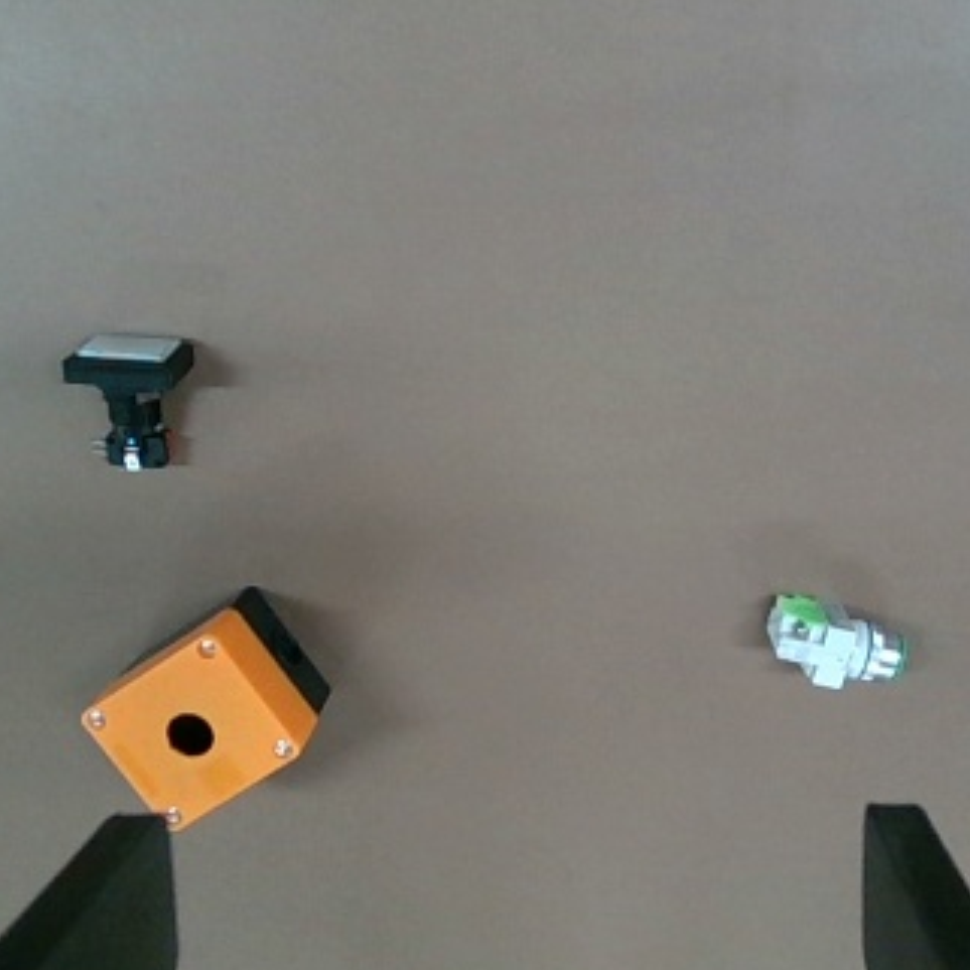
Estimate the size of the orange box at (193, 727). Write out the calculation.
Real size ≈ 9.5 cm
Endpoints: (127, 775), (301, 651)
Size in pixels = √((301 - 127)² + (775 - 651)²) = 214 px
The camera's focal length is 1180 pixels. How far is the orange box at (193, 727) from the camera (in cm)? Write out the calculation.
Distance from the camera = focal length · real size / size in pixels = 1180 · 9.5 / 214 = 52.4 cm
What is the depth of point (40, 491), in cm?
57.4
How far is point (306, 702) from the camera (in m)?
0.556
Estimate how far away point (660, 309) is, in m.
0.551
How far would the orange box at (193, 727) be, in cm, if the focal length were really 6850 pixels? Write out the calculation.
Distance from the camera = focal length · real size / size in pixels = 6850 · 9.5 / 214 = 304.1 cm
